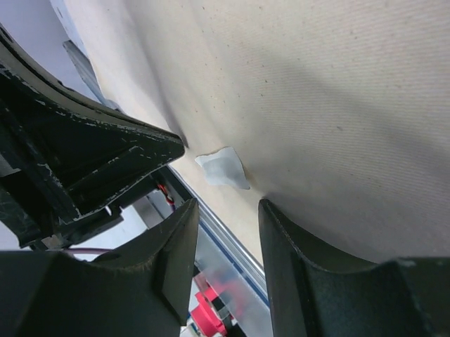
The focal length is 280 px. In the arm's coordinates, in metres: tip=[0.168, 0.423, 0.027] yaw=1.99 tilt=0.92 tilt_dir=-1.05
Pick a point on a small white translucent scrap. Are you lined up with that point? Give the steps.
Small white translucent scrap: at (222, 168)
Spot straight below the gripper: (248, 192)
Offset right in the image ≈ -0.023 m
Offset up in the image ≈ 0.000 m
Image right, in the arm's axes = (cos(yaw), sin(yaw)) = (cos(1.99), sin(1.99)) = (-0.407, 0.913)
Image up, in the arm's axes = (-sin(yaw), cos(yaw)) = (-0.913, -0.407)
Move = offset right × image right + offset up × image up = -0.023 × (-0.407, 0.913) + 0.000 × (-0.913, -0.407) = (0.009, -0.021) m
New position = tip + move = (0.168, 0.423) + (0.009, -0.021) = (0.177, 0.402) m
Distance to move = √(0.009² + (-0.021)²) = 0.023 m
Lined up (within 0.02 m)? 0.023 ≥ 0.02, so no
